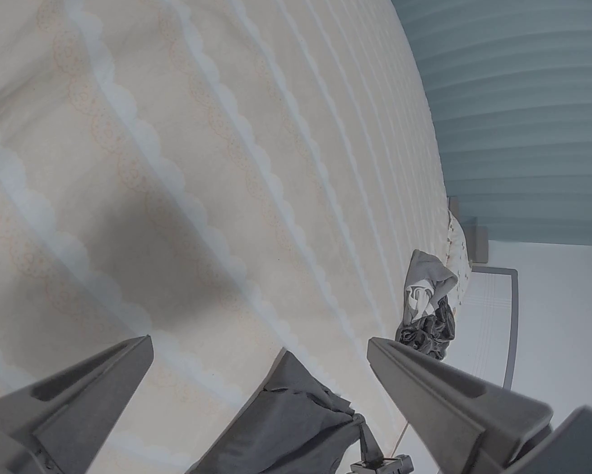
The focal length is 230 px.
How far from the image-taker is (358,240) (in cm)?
34.0

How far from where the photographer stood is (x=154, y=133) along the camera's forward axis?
0.406 ft

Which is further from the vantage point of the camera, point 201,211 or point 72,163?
point 201,211

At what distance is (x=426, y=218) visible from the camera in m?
0.745

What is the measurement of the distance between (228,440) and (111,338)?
148mm

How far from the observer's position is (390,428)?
2.388 ft

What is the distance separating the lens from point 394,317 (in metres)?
0.517

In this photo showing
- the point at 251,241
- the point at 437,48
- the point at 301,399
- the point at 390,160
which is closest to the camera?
the point at 251,241

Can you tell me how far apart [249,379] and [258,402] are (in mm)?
27

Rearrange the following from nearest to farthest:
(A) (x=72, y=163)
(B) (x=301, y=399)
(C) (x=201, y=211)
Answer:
(A) (x=72, y=163)
(C) (x=201, y=211)
(B) (x=301, y=399)

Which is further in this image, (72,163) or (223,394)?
(223,394)

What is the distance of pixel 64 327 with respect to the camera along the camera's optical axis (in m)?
0.086

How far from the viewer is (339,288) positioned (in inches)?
12.07

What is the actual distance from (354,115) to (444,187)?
3.478 feet

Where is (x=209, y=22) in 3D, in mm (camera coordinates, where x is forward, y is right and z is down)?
(142, -65, -180)

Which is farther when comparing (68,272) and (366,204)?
(366,204)

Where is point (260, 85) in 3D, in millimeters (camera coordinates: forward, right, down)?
(188, -29, -139)

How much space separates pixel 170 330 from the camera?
0.138m

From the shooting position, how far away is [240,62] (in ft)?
0.558

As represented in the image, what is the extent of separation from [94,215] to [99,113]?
61mm

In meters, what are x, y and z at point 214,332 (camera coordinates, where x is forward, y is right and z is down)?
(0.166, -0.061, 0.075)

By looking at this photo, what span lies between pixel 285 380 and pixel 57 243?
0.217 meters

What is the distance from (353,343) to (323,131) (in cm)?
31.2
